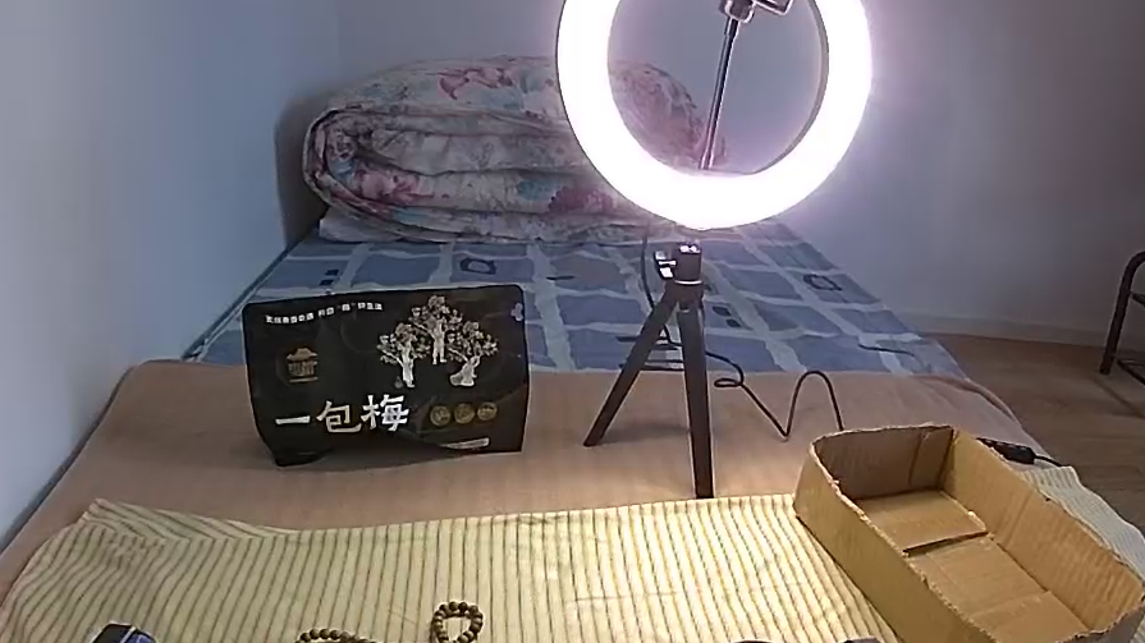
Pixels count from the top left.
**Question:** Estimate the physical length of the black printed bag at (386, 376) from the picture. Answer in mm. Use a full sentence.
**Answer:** Along its longest axis, the black printed bag at (386, 376) measures 232 mm.

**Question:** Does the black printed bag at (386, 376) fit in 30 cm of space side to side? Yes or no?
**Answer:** Yes.

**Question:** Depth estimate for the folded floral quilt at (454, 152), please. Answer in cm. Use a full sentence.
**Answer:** The folded floral quilt at (454, 152) is at a depth of 129.8 cm.

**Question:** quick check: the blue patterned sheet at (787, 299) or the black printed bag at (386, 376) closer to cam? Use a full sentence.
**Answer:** Measured from the camera, the closer of the blue patterned sheet at (787, 299) and the black printed bag at (386, 376) is the black printed bag.

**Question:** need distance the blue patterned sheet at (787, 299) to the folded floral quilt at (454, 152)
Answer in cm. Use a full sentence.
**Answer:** The blue patterned sheet at (787, 299) and the folded floral quilt at (454, 152) sit about 60.2 cm from each other.

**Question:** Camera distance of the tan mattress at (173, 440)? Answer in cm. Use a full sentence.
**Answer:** The distance between the lens and the tan mattress at (173, 440) is 68.5 cm.

